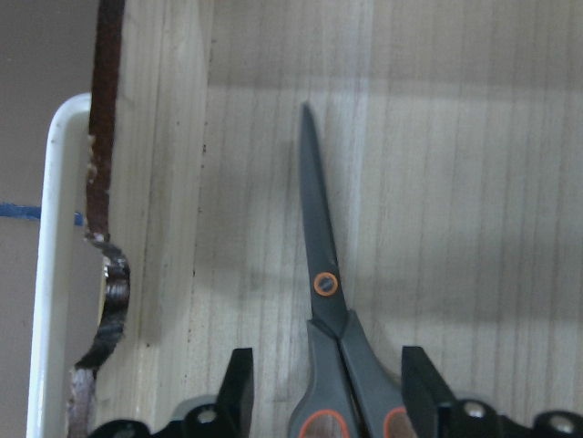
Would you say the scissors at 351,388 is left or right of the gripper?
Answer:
right
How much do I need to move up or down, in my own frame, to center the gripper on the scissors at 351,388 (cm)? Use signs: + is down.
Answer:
+2.4
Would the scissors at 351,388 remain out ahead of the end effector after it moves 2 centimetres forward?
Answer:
Yes
